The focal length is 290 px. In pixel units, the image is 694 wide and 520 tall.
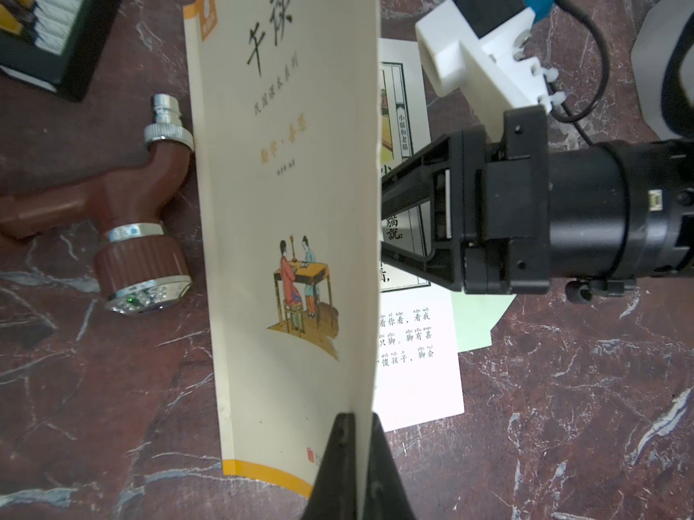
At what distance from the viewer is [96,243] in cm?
16.6

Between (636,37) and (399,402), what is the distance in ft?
1.37

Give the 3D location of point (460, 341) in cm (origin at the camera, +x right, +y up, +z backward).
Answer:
(8.7, -5.8, -22.0)

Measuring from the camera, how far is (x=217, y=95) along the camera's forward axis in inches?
6.61

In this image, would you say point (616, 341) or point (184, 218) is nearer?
point (184, 218)

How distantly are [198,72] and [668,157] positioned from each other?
0.784 feet

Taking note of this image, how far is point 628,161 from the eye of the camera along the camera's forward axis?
0.371 ft

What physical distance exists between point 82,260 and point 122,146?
0.211 ft

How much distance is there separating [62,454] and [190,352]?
74 mm

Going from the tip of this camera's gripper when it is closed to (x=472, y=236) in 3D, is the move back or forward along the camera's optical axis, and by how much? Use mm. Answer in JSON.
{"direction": "forward", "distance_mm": 28}

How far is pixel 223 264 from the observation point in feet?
0.57

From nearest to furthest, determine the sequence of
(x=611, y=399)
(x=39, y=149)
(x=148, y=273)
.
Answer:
(x=148, y=273) < (x=39, y=149) < (x=611, y=399)

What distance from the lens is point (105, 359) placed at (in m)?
0.17

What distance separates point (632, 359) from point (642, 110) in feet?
0.77

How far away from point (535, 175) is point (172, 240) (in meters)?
0.17

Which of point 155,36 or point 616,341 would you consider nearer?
point 155,36

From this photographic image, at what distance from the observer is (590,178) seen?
0.382 feet

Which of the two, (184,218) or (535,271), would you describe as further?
(184,218)

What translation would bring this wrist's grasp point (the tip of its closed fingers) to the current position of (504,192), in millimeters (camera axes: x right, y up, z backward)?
(58, 74, -16)

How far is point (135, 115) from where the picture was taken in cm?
17.4

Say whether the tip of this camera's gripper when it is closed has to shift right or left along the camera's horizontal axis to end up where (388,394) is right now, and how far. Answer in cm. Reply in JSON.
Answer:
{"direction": "right", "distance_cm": 2.6}

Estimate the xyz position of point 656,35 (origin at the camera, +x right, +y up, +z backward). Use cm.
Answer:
(29.7, 20.2, -26.9)

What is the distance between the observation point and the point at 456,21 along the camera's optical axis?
142 millimetres

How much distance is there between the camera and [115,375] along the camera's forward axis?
0.543ft

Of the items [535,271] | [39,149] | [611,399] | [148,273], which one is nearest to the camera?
[535,271]

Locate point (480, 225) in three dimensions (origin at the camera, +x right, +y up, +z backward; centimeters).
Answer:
(5.6, 1.3, -12.1)

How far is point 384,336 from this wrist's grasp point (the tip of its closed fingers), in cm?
11.0
